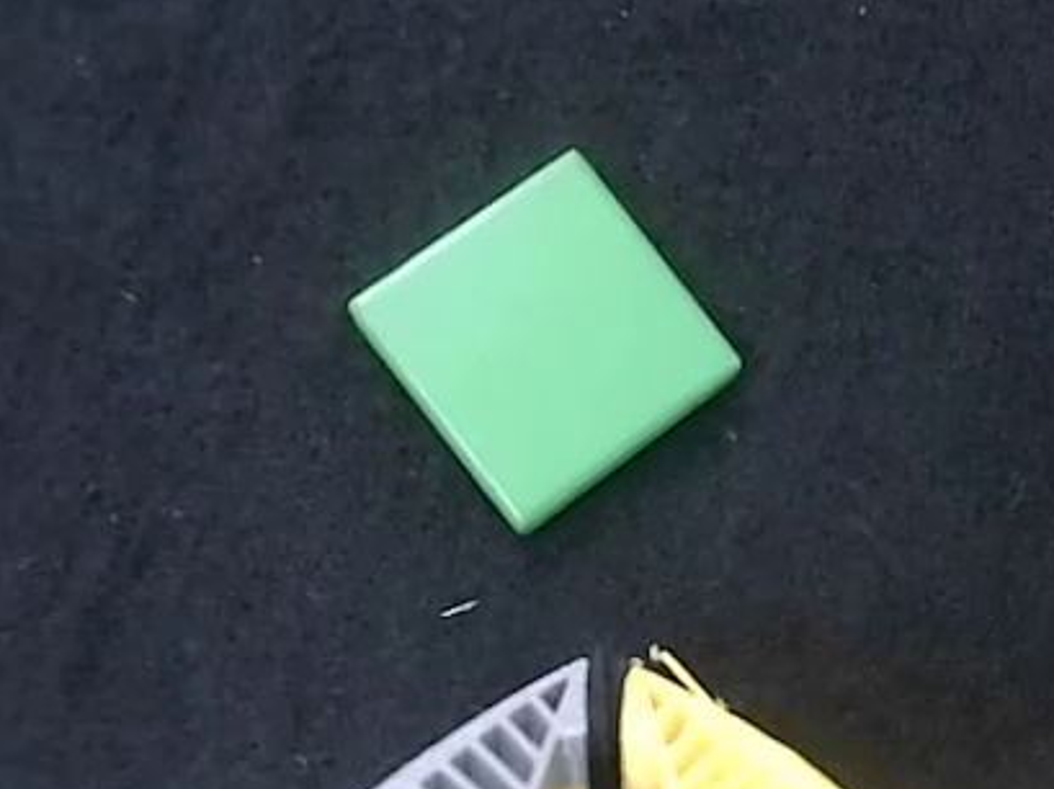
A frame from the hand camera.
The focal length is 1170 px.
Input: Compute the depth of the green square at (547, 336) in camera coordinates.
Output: 14.4 cm
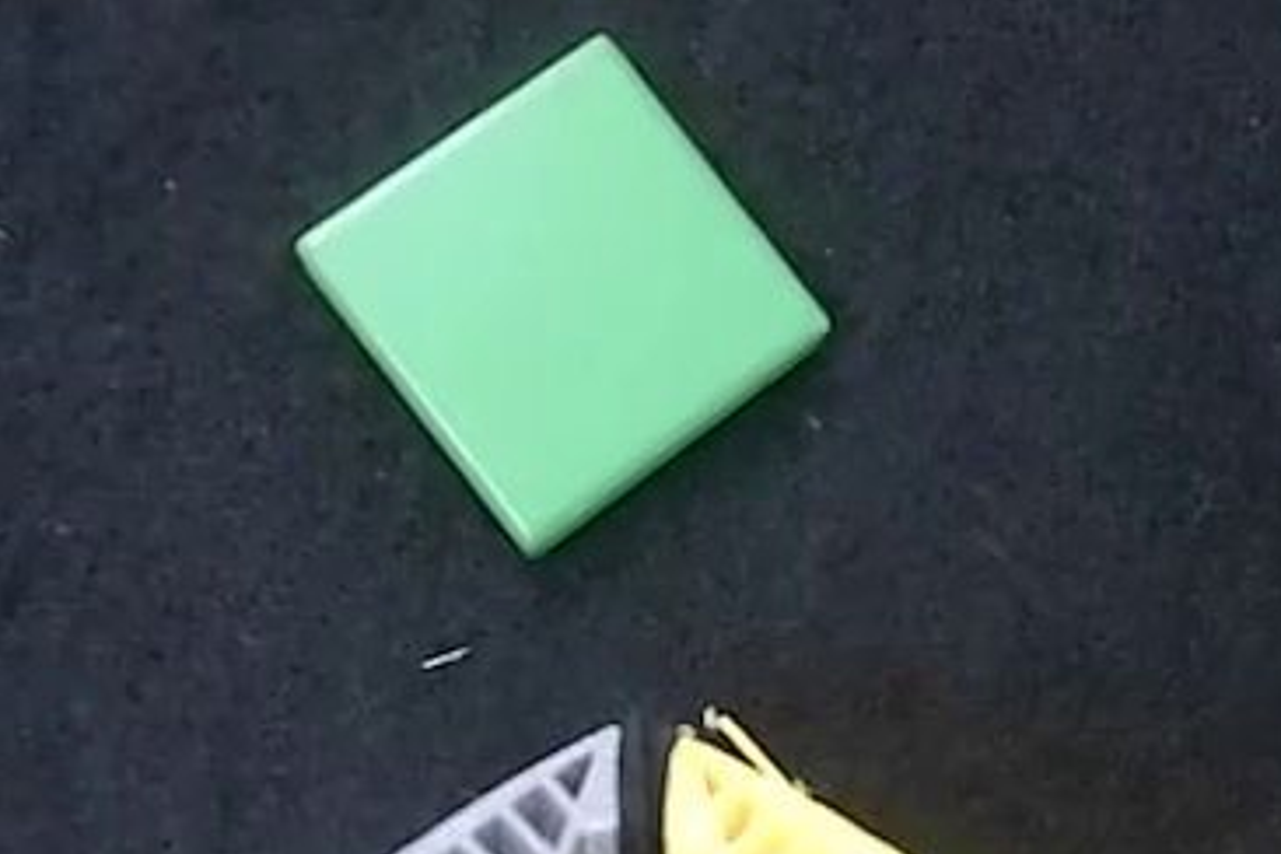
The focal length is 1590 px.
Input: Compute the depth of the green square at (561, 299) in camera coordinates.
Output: 14.4 cm
